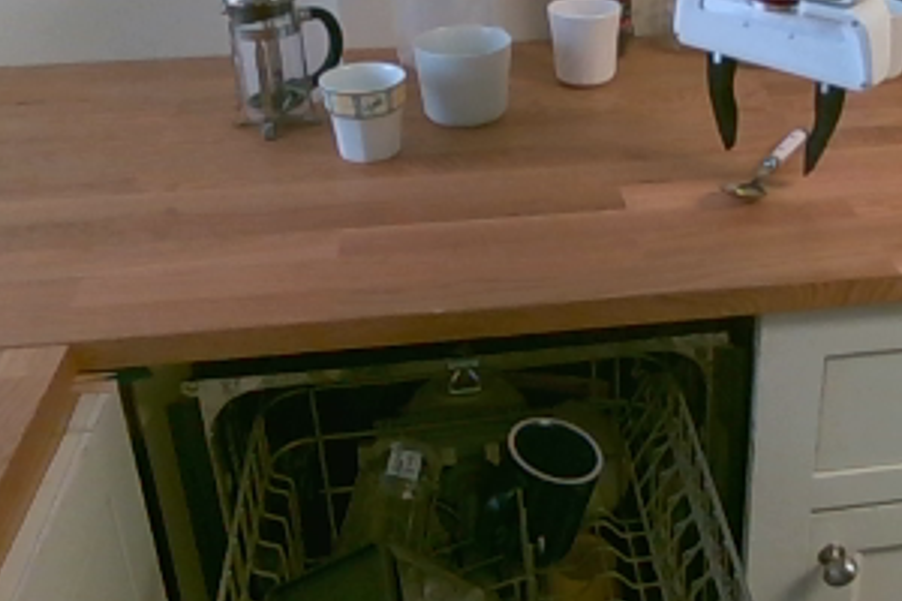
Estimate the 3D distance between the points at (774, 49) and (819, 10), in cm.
6.8
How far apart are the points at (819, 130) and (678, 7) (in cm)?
16.8
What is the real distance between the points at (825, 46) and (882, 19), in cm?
5.2
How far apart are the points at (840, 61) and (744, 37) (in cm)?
9.3
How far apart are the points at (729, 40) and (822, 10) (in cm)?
10.7
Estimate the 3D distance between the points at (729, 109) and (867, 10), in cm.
17.9
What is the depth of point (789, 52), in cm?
103.0
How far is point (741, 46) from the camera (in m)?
1.058
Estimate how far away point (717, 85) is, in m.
1.101
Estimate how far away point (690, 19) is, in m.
1.080
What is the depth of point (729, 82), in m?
1.092
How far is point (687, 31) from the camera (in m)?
1.087
